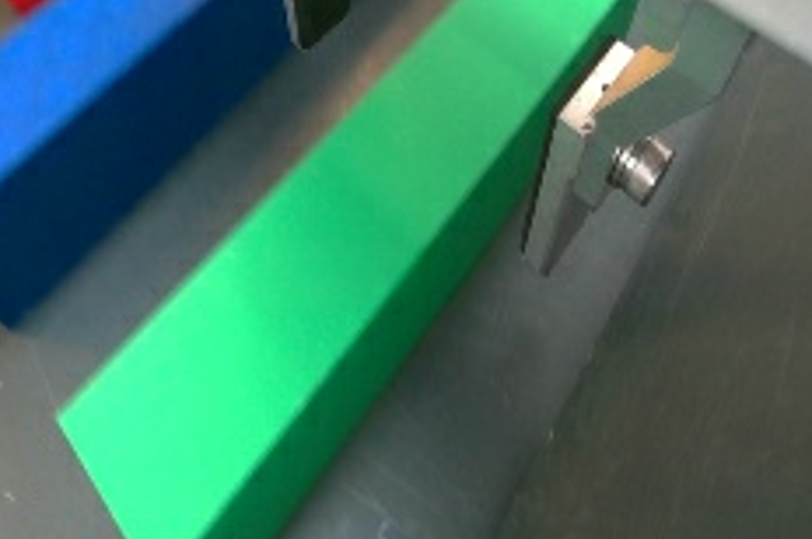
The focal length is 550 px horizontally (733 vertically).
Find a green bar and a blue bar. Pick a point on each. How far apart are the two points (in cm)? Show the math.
Green bar: at (201, 439), depth ≈ 11.4 cm
Blue bar: at (78, 113), depth ≈ 15.1 cm
Difference in the image plane ≈ 7.5 cm
Depth difference = 15.1 - 11.4 = 3.7 cm
Straight-line distance = √(difference in the image plane² + depth difference²) = √(7.5² + 3.7²) = 8.4 cm
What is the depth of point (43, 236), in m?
0.159
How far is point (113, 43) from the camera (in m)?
0.161
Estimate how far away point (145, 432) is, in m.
0.114
